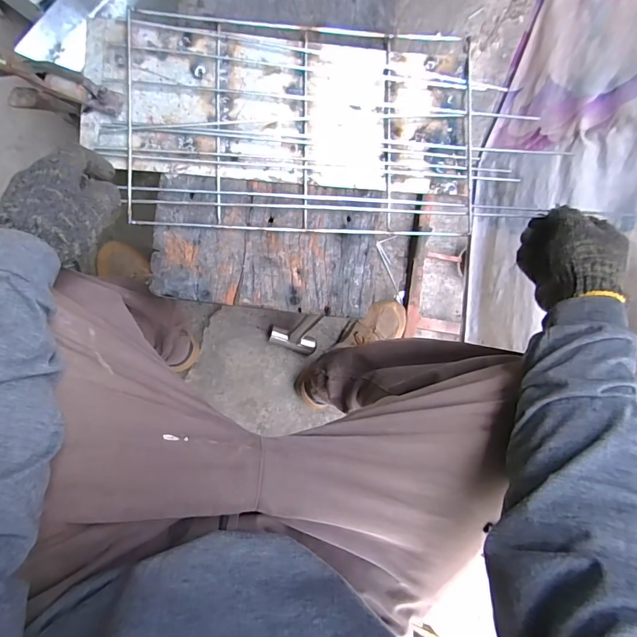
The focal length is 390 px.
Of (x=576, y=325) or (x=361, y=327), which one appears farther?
(x=361, y=327)

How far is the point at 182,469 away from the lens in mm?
338

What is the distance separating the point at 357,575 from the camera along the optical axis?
0.387 m

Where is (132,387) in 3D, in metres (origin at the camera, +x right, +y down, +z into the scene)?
(-0.171, 0.062, 0.335)

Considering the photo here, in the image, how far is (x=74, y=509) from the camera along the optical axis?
0.296 metres

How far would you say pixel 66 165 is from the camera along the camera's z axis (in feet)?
1.048

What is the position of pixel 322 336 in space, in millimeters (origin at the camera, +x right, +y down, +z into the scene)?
(2, 40, 850)

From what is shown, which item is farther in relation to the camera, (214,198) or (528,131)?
(528,131)

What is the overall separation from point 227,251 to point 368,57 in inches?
10.81

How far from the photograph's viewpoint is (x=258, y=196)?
0.433 m

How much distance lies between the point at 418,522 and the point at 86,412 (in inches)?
12.37

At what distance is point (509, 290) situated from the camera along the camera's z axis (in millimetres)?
738

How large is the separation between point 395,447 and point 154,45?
48.7cm

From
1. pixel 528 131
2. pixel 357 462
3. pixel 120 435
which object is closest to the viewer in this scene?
pixel 120 435

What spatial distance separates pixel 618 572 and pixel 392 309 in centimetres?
62.0

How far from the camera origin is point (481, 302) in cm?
79.2

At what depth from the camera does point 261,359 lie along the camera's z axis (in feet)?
2.671

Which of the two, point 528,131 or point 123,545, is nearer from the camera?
point 123,545

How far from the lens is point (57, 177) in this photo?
304 millimetres

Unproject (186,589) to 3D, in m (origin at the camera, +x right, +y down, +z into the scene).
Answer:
(-0.107, 0.215, 0.294)

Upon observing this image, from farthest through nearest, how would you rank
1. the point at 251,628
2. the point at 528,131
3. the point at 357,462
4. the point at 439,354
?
the point at 528,131 → the point at 439,354 → the point at 357,462 → the point at 251,628

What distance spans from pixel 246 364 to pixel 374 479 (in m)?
0.488

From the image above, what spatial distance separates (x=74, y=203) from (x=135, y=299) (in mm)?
229
